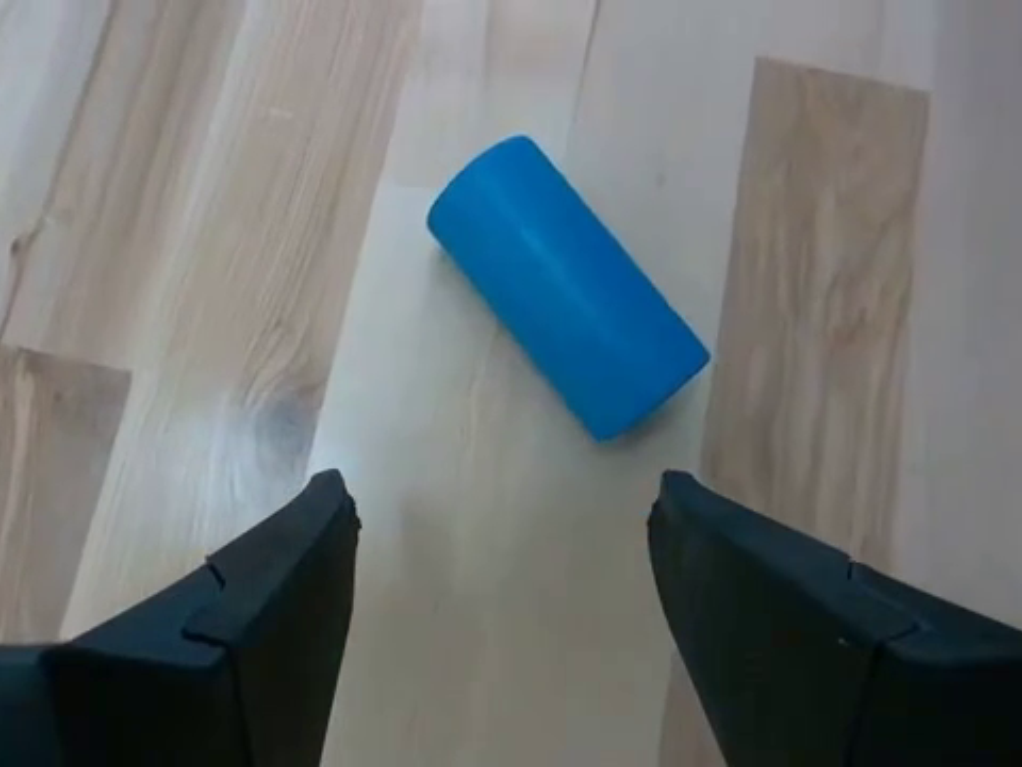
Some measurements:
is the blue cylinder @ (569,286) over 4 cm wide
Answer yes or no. No.
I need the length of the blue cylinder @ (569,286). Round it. Approximately 6 cm.
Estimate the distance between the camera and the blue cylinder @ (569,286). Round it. Approximately 14 cm.
